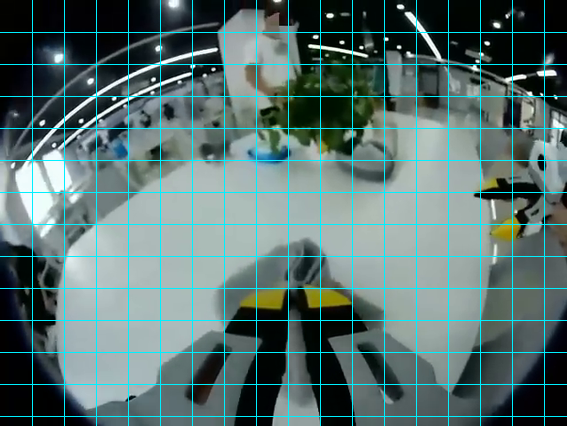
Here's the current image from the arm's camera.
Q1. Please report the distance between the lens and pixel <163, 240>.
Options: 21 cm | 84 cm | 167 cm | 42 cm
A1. 42 cm

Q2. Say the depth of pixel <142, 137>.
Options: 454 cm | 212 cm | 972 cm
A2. 212 cm

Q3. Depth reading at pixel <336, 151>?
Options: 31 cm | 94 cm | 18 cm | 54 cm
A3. 54 cm

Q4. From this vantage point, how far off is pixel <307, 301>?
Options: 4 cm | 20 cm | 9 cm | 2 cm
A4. 9 cm

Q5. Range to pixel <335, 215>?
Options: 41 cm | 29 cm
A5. 41 cm

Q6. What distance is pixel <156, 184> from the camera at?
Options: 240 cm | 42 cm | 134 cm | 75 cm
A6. 75 cm

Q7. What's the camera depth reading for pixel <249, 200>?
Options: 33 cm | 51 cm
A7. 51 cm

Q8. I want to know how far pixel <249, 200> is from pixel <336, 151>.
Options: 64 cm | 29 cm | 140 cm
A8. 29 cm

